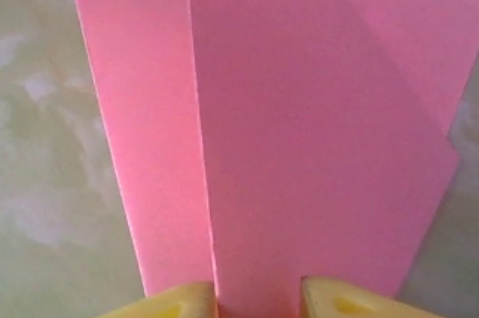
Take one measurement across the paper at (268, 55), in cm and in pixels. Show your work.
Actual size ≈ 9.2 cm
Endpoints: (78, 1), (453, 109)
Size in the image = √((453 - 78)² + (109 - 1)²) = 390 px
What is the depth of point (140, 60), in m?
0.129
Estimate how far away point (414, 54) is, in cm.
12.9
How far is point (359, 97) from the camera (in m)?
0.117
